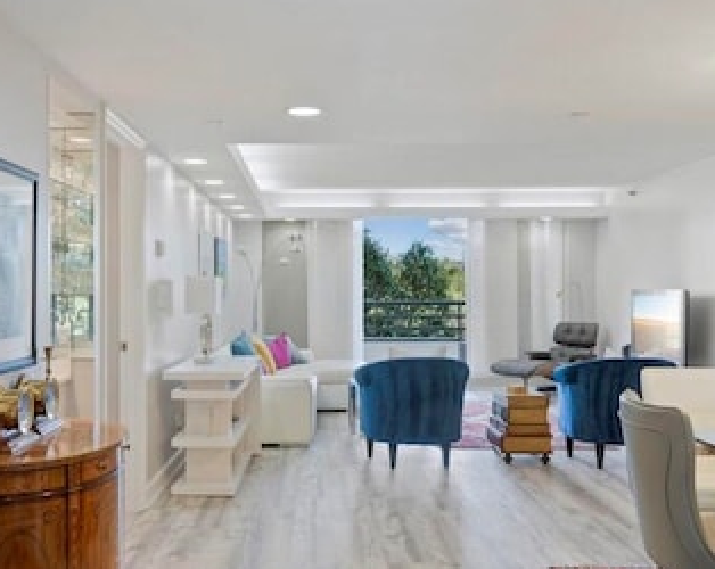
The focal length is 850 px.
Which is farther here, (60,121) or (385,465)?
(385,465)

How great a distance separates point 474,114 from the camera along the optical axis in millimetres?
4557

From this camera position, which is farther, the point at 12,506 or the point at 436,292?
the point at 436,292

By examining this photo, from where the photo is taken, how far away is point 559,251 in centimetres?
1118

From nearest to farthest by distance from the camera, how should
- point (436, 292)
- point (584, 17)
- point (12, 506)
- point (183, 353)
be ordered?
point (12, 506), point (584, 17), point (183, 353), point (436, 292)

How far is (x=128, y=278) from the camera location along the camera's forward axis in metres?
5.10

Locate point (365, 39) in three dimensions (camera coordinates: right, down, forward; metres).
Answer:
(0.03, -0.91, 3.09)

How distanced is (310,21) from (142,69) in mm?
962

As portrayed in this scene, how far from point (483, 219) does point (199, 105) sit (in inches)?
286

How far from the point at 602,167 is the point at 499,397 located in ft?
7.33

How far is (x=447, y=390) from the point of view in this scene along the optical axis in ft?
20.3

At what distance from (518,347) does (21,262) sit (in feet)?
29.8

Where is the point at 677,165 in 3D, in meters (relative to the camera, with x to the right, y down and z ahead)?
(2.71, -1.03, 7.30)

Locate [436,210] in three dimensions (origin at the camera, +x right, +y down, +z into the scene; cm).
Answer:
(96, -93, 1053)

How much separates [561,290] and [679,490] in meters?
8.48

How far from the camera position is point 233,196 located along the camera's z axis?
8309mm

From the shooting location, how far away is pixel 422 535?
4.69 meters

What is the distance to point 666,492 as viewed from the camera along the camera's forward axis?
2.90 meters

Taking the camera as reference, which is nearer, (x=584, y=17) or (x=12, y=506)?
(x=12, y=506)

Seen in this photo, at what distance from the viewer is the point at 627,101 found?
430cm

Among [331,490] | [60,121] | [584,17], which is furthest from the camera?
[331,490]

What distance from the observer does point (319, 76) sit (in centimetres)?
362

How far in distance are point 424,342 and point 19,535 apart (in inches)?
377
